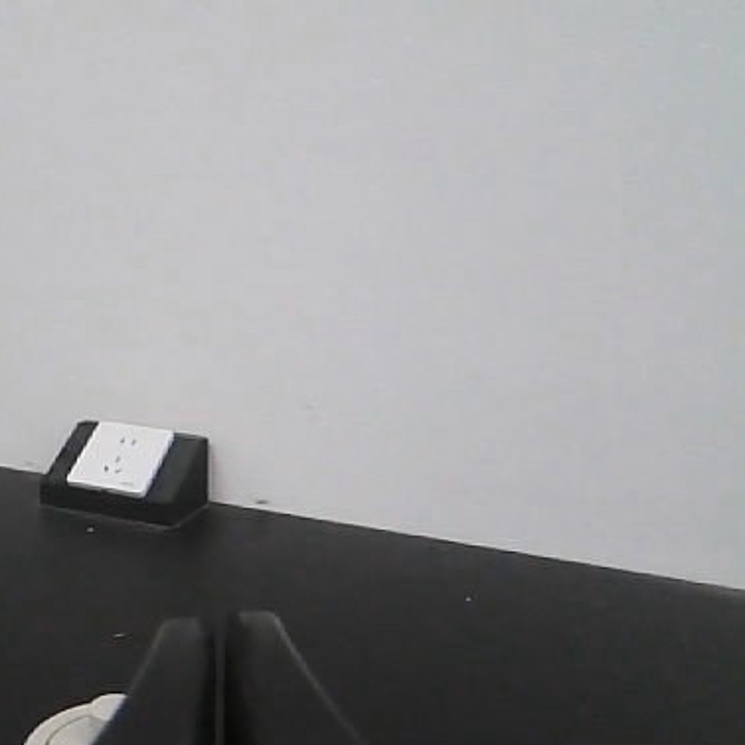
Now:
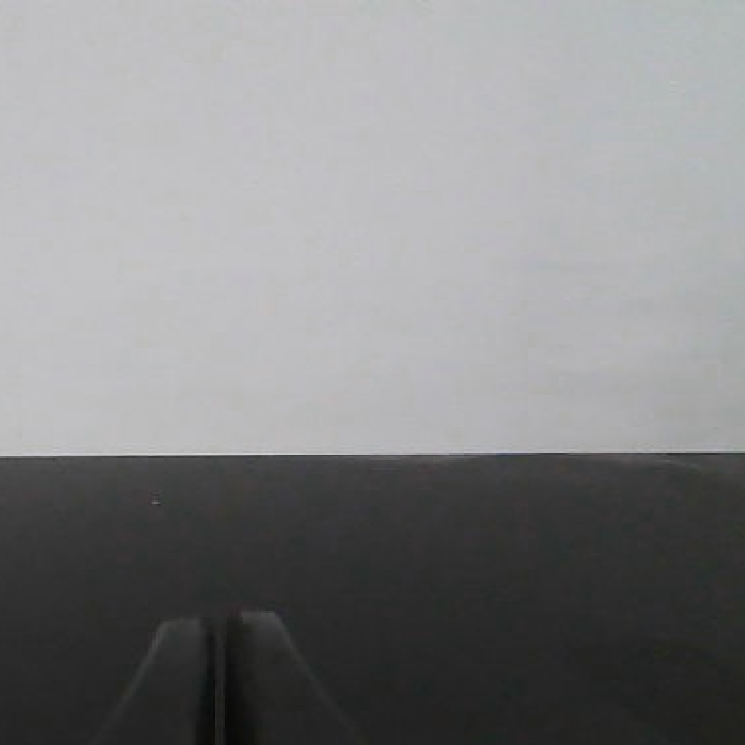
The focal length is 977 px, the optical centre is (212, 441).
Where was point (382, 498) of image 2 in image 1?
[718, 639]
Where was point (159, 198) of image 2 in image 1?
[514, 294]
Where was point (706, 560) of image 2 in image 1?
out of view
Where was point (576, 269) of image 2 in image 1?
out of view
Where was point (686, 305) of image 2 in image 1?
out of view
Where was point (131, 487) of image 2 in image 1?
[444, 575]
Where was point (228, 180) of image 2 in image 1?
[591, 283]
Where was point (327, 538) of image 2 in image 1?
[651, 675]
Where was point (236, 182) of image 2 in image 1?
[599, 286]
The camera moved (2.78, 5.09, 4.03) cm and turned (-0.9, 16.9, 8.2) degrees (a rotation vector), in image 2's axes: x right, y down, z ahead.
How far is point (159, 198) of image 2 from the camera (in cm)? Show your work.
Same point in image 1: (514, 294)
Lens distortion: small
Corrected for the turn = (514, 294) rotated by (0.9, -16.9, -8.2) degrees = (194, 265)
Shift in y = 265 - 198 = 67 px
Pixels from centre = 265 - 441 = -176 px
Depth = (focal length × move down - pixels from centre × move ahead) / shift = (977 × 5.09 - (-176) × 4.03) / 67 = (4972.93 - (-709.28)) / 67 = 5682.21 / 67 = 84.8 cm
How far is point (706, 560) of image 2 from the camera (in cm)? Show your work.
Same point in image 1: out of view, so can't triangulate
Depth ≈ 65.8 cm
